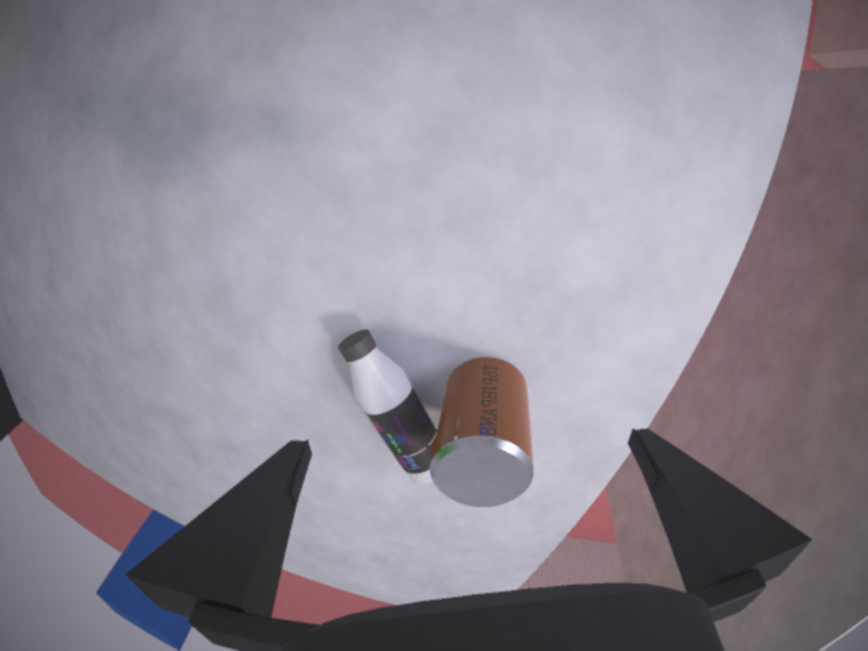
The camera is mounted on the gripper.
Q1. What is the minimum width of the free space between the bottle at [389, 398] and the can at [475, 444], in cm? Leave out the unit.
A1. 1.8

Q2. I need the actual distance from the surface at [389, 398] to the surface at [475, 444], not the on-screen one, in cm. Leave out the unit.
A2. 9.9

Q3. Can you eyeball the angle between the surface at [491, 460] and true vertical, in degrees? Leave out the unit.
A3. 90

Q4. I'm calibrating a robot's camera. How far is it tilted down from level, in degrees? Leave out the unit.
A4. 62

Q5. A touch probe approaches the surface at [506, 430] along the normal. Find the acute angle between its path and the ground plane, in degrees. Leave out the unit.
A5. 0

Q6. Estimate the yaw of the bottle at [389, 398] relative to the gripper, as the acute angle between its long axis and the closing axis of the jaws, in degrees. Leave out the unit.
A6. 67

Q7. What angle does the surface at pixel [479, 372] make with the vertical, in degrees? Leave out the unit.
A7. 0

